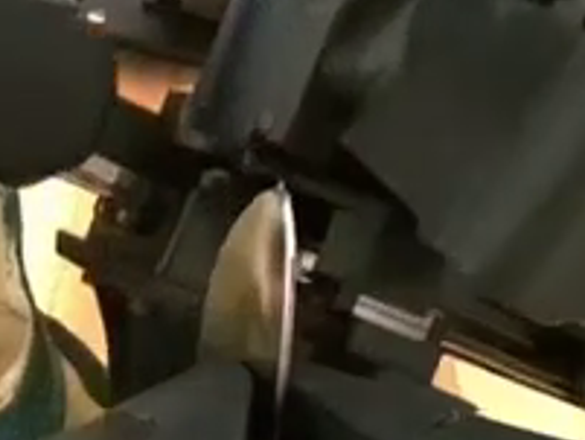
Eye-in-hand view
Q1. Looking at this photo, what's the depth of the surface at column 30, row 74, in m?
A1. 0.129m, roughly.

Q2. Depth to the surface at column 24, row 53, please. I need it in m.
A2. Around 0.128m.

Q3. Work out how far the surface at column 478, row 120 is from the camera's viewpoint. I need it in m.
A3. 0.122m from the camera.

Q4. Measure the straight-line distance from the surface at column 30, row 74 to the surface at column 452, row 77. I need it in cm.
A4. My estimate is 5.7cm.

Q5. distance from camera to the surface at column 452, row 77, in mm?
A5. That's 128mm.

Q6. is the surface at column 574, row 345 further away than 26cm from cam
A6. no

